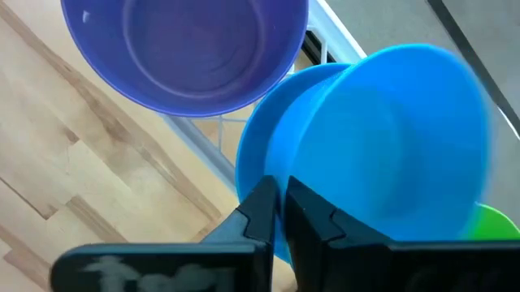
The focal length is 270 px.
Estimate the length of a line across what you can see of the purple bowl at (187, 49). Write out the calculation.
Actual size ≈ 10.2 cm
Opposite edges: (84, 58), (295, 58)
Size in the image = 295 − 84 = 211 px
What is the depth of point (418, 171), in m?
0.160
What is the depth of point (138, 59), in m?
0.159
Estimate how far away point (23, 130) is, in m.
0.285
